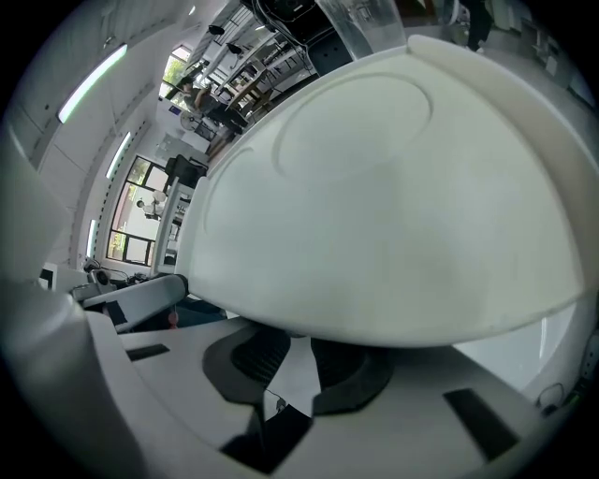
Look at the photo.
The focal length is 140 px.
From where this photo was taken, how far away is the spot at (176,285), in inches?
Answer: 4.0 in
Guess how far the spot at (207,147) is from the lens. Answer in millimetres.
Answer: 3958 mm
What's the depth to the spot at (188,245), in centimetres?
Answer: 12.9 cm
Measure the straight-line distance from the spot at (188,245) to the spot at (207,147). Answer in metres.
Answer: 5.956 m
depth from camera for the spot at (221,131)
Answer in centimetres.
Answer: 261.0 cm
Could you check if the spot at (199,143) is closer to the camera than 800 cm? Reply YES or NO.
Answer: YES
